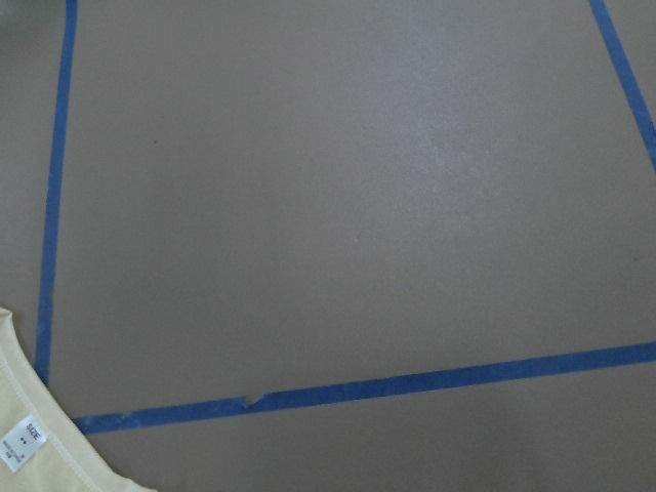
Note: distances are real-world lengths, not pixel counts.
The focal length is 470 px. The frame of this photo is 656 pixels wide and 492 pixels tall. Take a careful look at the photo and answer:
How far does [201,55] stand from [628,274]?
32.6cm

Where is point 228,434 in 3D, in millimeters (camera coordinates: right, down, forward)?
(-57, 106, 266)

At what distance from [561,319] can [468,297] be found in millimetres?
51

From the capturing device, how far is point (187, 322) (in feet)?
0.955

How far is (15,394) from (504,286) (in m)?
0.292

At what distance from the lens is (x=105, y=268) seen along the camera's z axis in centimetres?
31.0

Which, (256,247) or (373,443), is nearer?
(373,443)

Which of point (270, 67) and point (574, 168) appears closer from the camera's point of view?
point (574, 168)

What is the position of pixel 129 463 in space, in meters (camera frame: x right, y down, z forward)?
(-0.112, 0.124, 0.266)

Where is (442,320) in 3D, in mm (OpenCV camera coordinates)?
(66, 44, 275)

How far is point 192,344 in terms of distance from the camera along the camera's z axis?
28.6 centimetres

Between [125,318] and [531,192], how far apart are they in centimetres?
26.5

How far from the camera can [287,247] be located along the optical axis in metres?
0.301

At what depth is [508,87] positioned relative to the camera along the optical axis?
321mm

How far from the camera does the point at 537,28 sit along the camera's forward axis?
1.097 ft

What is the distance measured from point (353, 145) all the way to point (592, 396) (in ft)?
0.673

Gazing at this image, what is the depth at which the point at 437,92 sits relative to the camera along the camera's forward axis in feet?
1.069

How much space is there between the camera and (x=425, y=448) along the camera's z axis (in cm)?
25.4

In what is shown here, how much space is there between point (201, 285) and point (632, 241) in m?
0.261

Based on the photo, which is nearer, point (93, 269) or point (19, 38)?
point (93, 269)

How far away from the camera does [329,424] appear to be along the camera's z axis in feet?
0.862

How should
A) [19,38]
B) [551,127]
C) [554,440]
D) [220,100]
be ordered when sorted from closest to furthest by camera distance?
[554,440]
[551,127]
[220,100]
[19,38]

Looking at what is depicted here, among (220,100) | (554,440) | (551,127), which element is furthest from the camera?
(220,100)
